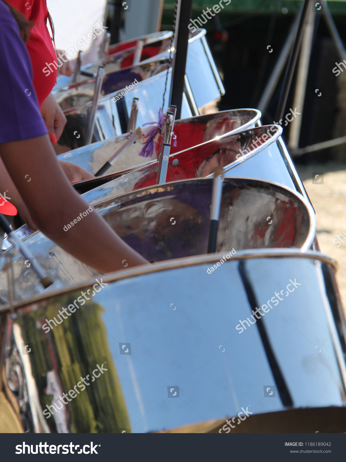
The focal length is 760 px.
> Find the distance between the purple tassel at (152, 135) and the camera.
79.6 inches
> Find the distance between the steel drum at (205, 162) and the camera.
79.1 inches
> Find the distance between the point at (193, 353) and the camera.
49.1 inches
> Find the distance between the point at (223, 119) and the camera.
91.6 inches
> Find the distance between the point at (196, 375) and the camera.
49.1 inches
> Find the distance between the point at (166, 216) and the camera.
67.9 inches
